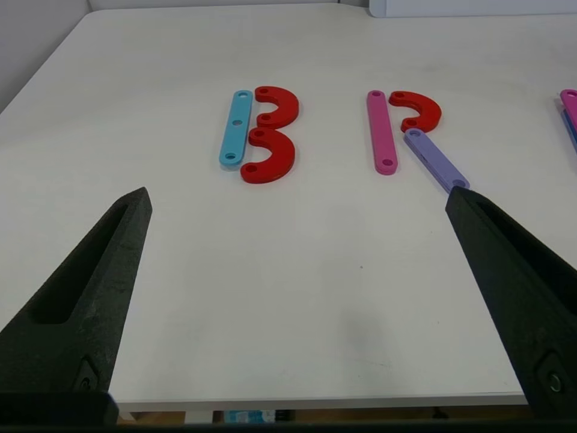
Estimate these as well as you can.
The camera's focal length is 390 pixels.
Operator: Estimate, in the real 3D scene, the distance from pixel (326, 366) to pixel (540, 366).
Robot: Roughly 15.0cm
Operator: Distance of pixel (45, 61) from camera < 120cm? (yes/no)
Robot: Yes
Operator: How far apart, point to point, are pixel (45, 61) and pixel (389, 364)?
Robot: Roughly 56.3cm
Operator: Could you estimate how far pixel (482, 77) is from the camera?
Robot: Roughly 44.2cm
